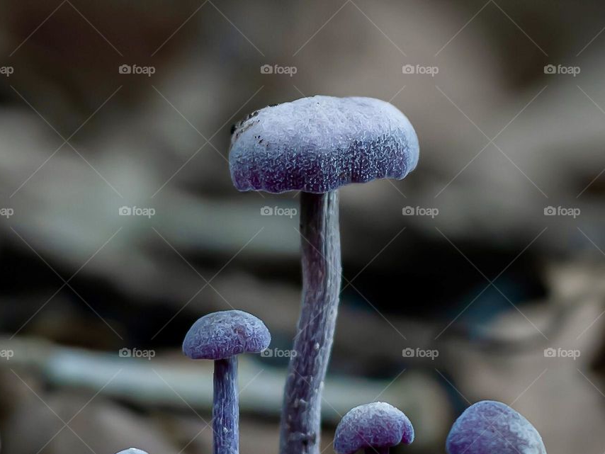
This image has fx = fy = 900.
length of the mushroom cap at (321, 145): 24 millimetres
distance from camera to the mushroom stem at (306, 372): 132 millimetres
estimated depth of the purple mushroom at (314, 171): 115 millimetres
depth reading for the mushroom cap at (321, 145): 114 millimetres
